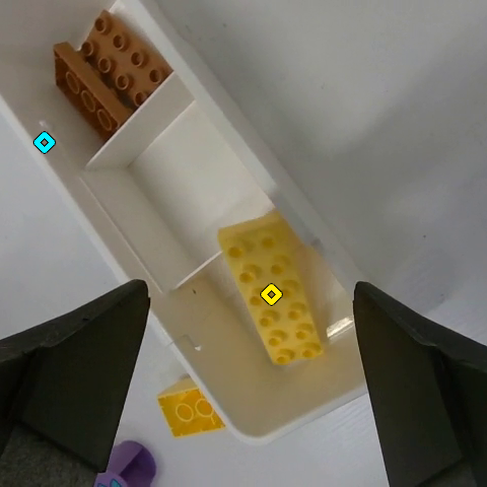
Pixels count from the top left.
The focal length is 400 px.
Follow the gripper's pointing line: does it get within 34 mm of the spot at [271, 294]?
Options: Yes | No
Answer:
No
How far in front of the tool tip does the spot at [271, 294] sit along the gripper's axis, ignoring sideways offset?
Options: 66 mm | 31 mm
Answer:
31 mm
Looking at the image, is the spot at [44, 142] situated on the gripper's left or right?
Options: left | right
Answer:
left
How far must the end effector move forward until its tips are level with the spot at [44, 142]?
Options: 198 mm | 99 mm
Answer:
99 mm
